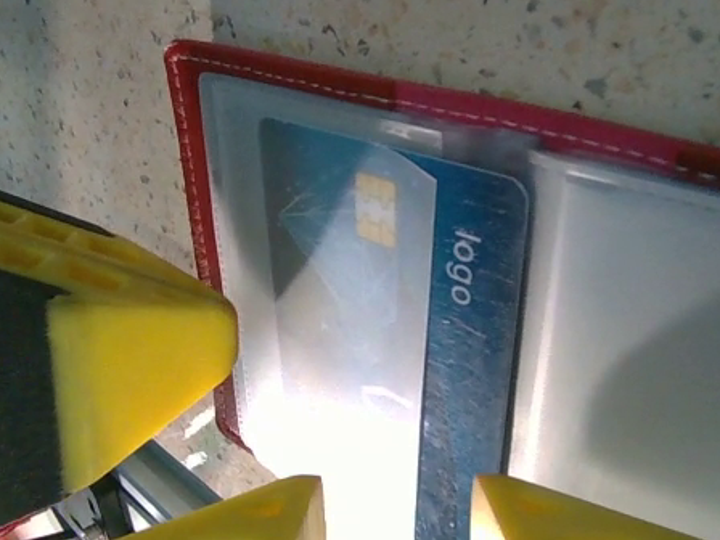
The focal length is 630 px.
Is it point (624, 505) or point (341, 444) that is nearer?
point (624, 505)

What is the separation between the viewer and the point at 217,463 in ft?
0.671

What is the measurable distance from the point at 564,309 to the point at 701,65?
36mm

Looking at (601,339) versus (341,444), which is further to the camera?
(341,444)

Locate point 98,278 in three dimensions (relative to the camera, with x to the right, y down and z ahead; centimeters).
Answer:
(-4.7, 0.2, 11.5)

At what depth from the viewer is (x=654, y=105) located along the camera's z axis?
0.240 ft

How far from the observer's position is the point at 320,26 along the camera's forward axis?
0.107 meters

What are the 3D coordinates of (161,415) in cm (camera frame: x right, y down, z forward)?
(-3.7, 2.7, 11.8)

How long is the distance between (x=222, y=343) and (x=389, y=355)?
1.35 inches

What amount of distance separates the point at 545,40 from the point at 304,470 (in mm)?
117

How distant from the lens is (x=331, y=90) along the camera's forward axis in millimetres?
106

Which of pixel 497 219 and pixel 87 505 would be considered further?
pixel 87 505

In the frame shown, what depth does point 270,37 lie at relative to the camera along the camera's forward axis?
117mm

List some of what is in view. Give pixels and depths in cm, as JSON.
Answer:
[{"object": "blue-and-white credit card", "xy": [426, 299], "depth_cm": 10.5}]

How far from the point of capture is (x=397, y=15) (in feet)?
0.311

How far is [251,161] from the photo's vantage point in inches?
4.98

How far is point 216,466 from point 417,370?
0.119 meters

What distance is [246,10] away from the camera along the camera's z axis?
119 mm
